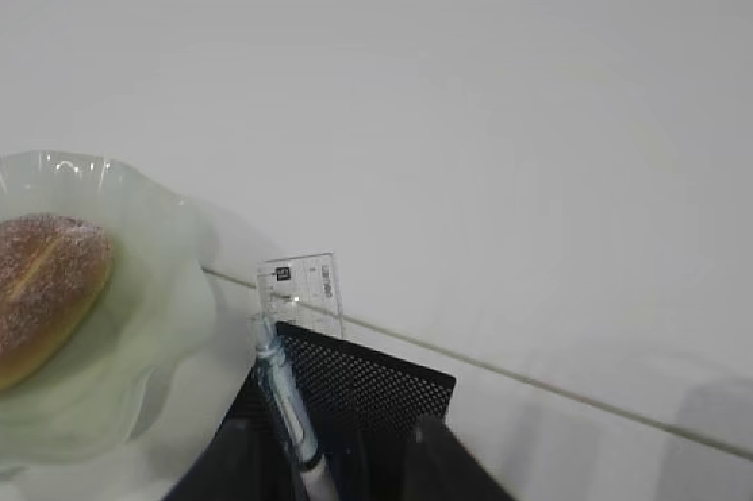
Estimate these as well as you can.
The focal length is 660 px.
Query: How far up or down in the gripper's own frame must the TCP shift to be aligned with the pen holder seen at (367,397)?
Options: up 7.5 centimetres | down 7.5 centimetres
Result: down 7.5 centimetres
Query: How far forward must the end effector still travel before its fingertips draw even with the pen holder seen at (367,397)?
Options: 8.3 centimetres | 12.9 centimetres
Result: 12.9 centimetres
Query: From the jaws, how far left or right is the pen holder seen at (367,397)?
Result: Right 1.7 centimetres
